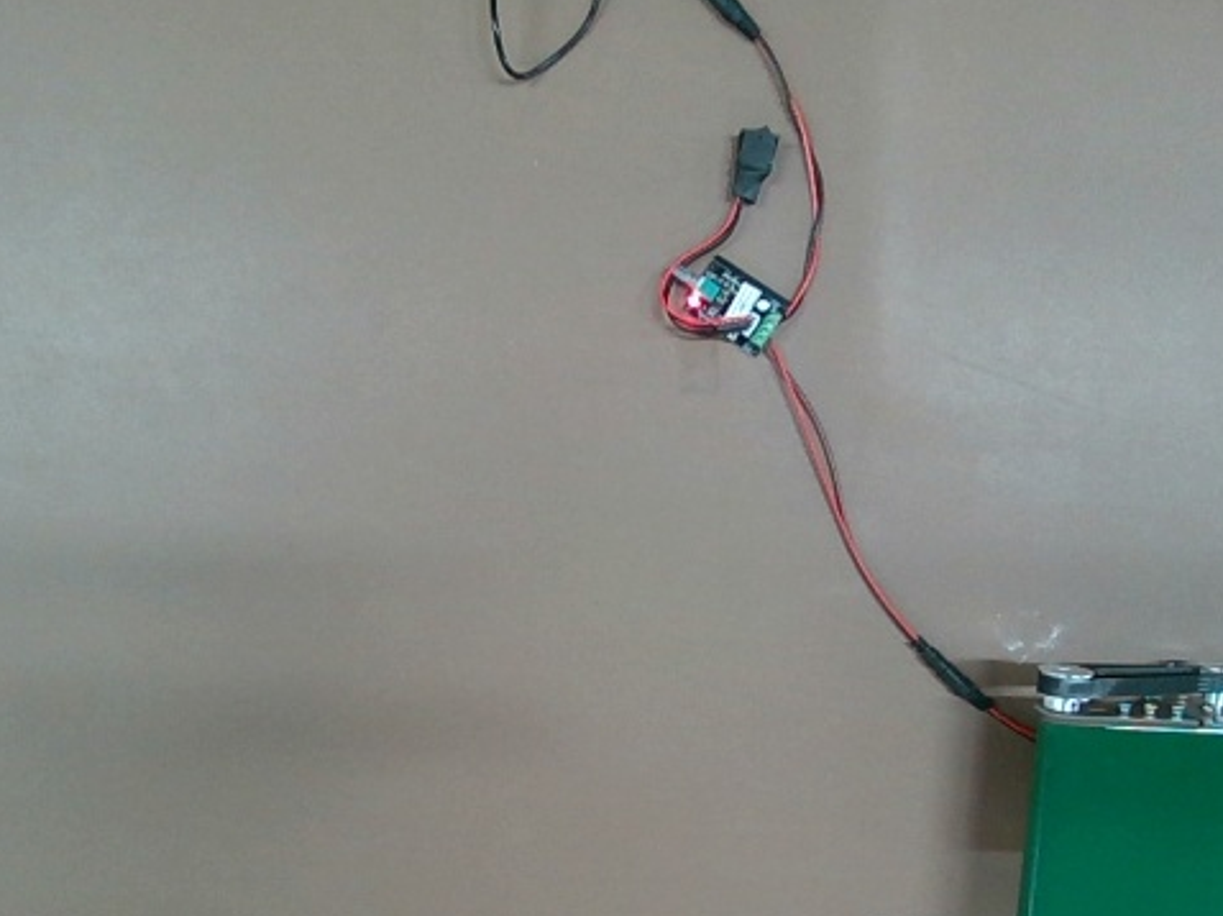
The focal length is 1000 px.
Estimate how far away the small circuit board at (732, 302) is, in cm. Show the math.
True span ~ 5.0 cm
Edge pixels: (697, 280), (774, 330)
Apparent span = sqrt((774 - 697)**2 + (330 - 280)**2) = 92 px
Distance from the camera = focal length * true span / apparent span = 1000 * 5.0 / 92 = 54.3 cm
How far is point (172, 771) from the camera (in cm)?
58.3
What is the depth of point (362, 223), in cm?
54.3
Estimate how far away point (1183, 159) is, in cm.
54.5
